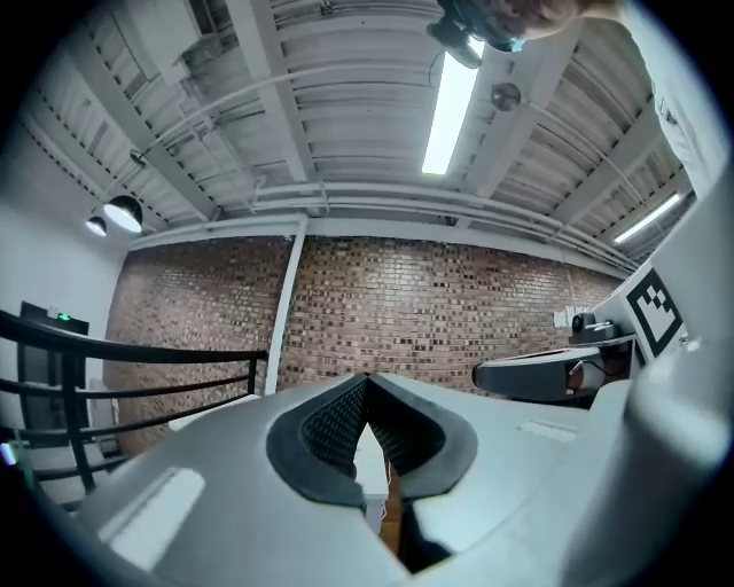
- Which is farther away in this picture, the point at (280, 237) or the point at (360, 322)?
= point at (280, 237)
- If you stretched a string from the point at (280, 237) straight to the point at (360, 322), how long would it be? Use centimetres. Roughly is fine. Number only.
= 149
- Could you estimate how far the point at (410, 345) is from the camera? Use centimetres. Roughly is fine. Number only.
= 163
- Tell me how far into the scene the point at (373, 289) sits, measured from the camera. Use centimetres. Roughly is fine. Number only.
= 182
- Give me the depth of the point at (227, 272). Use centimetres. Roughly is fine. Number only.
= 190
